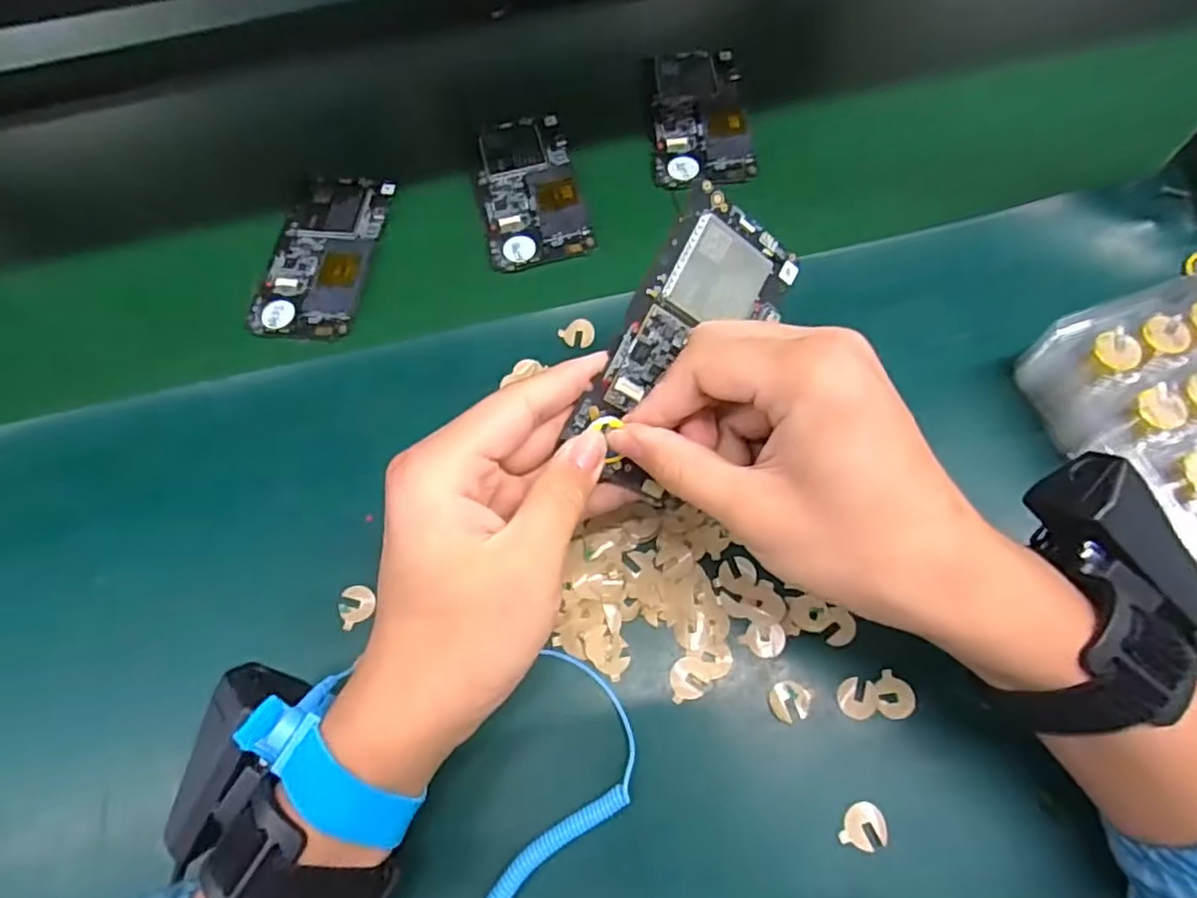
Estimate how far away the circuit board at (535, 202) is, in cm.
43.0
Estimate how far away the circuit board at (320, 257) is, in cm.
41.9
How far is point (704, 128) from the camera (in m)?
0.45
